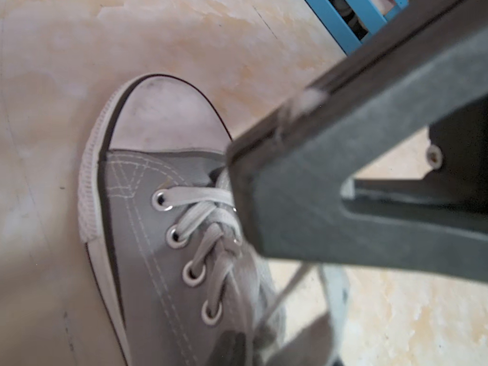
[INFO] the shoe seen at (154,240) depth (from camera): 0.128 meters
[INFO] up/down move to align with the shoe seen at (154,240) (tool frame): 0.005 meters up
[INFO] the shoe seen at (154,240) L/R: left
